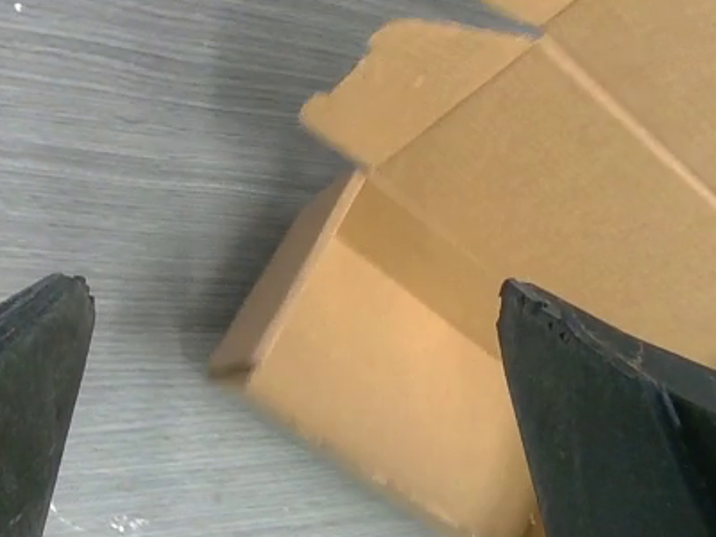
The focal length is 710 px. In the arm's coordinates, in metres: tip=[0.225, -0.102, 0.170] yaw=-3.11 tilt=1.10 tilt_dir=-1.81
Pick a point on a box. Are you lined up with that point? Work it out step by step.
Box: pixel (656, 160)
Where the gripper would land if lowered vertically: (117, 305)
Error right in the image ~ 0.139 m
Error up in the image ~ 0.046 m
Image right, in the arm's axes = (cos(yaw), sin(yaw)) = (cos(-3.11), sin(-3.11)) = (-1.000, -0.032)
Image up, in the arm's axes = (-sin(yaw), cos(yaw)) = (0.032, -1.000)
Move = error right * image right + error up * image up = 0.139 * (-1.000, -0.032) + 0.046 * (0.032, -1.000) = (-0.138, -0.050) m
Target = tip + move = (0.225, -0.102) + (-0.138, -0.050) = (0.087, -0.152) m
Distance to move = sqrt((-0.138)**2 + (-0.050)**2) = 0.147 m
Lined up (within 0.02 m)? 0.147 >= 0.02, so no
